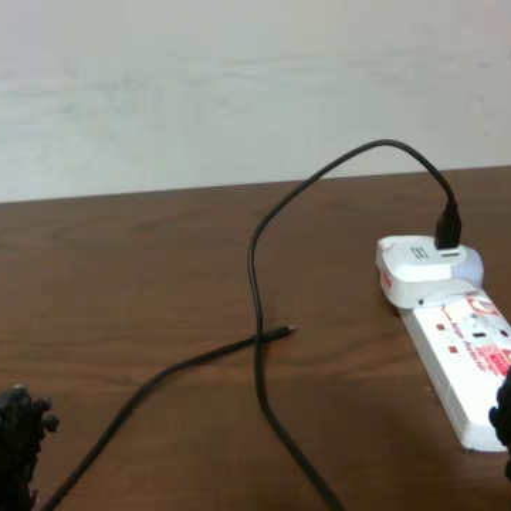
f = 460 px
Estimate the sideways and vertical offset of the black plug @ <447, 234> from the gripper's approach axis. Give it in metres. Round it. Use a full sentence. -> Aligning the claw with the black plug @ <447, 234> in the gripper frame takes 0.14 m right and 0.06 m down.
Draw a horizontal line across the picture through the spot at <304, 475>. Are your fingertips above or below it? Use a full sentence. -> In the picture, the fingertips are above the spot at <304, 475>.
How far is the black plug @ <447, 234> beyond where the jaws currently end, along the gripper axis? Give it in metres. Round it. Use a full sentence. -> Depth-wise, along the approach, the black plug @ <447, 234> lies in front of the fingers by 0.24 m.
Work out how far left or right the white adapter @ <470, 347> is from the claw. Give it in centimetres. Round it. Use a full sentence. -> Lining my fingers up with the white adapter @ <470, 347> takes a sideways move of 14 cm right.
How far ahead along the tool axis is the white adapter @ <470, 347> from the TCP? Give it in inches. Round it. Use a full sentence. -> Measured along the approach axis, the fingertips are short of the white adapter @ <470, 347> by 7 in.
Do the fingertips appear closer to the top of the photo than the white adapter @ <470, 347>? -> No.
